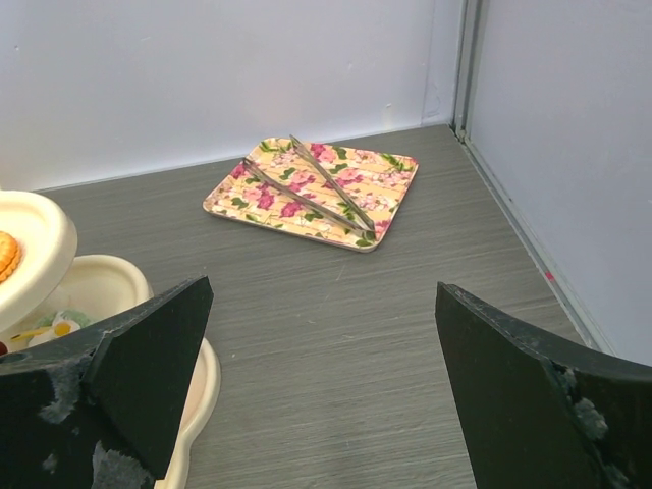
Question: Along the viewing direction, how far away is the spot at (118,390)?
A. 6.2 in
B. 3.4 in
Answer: B

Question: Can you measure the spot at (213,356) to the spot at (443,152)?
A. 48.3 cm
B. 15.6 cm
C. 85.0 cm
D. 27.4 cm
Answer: A

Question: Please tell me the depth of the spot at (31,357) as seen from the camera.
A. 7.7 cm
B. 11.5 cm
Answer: A

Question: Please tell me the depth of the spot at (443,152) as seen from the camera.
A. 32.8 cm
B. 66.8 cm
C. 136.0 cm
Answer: B

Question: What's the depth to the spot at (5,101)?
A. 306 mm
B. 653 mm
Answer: B

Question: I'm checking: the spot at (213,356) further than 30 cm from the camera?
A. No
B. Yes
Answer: B

